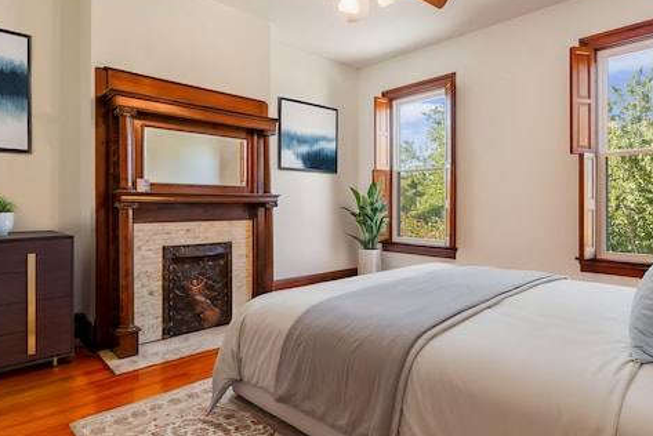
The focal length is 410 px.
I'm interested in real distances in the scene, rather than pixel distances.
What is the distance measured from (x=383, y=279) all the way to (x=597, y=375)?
137cm

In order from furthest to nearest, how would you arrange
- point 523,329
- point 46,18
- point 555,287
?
point 46,18, point 555,287, point 523,329

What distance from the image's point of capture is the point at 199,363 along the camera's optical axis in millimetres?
2952

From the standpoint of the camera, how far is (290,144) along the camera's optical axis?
4.76 m

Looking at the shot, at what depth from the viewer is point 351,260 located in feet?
17.8

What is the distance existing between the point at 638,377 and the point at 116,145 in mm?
3355

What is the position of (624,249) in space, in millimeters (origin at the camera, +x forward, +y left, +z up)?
(3282, -2514, -261)

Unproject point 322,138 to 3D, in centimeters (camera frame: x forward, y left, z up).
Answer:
(506, 4, 98)

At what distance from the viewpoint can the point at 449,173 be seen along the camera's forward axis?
4.41 meters

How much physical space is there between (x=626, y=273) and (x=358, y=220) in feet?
9.13

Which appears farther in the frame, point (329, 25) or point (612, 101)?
point (329, 25)

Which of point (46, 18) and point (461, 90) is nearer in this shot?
point (46, 18)

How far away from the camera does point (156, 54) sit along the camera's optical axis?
3520 millimetres

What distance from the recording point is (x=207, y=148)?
372 centimetres

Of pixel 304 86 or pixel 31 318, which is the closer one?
pixel 31 318

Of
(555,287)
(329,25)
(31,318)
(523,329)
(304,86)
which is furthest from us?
(304,86)

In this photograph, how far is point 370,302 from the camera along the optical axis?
6.04 feet

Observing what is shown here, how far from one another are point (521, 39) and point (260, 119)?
2602 mm

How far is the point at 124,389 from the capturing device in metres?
2.55

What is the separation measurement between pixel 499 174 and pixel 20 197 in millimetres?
4061

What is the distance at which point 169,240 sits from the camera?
3.44 m

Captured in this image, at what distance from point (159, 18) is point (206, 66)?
51 cm

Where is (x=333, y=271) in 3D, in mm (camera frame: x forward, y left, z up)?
(5202, -104, -668)
